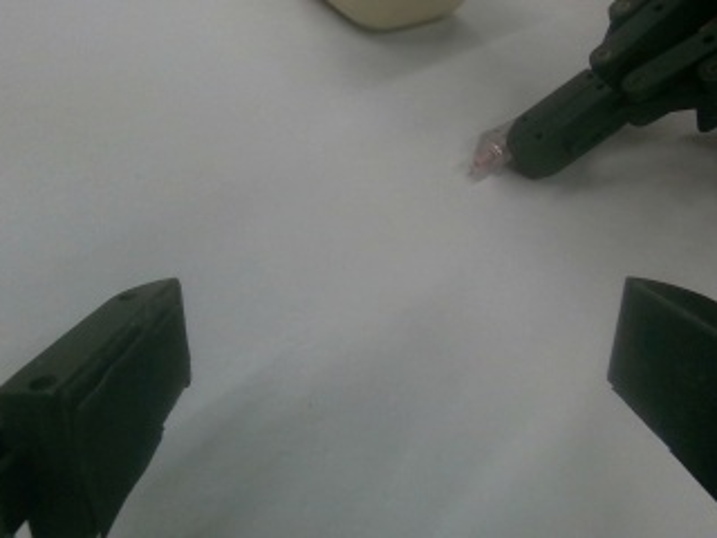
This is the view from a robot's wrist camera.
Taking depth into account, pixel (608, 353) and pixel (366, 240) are 3.4in apart.
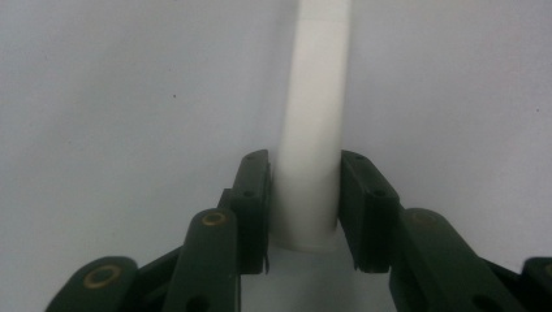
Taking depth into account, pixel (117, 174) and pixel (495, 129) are 6.2in apart.
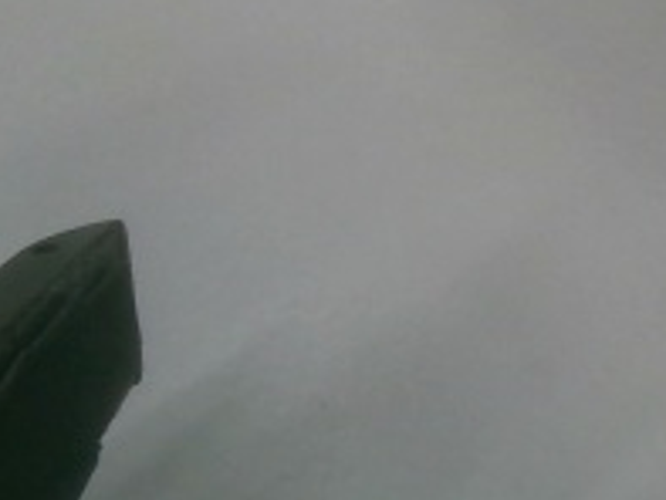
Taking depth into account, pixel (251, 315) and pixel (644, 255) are 3.4in apart.
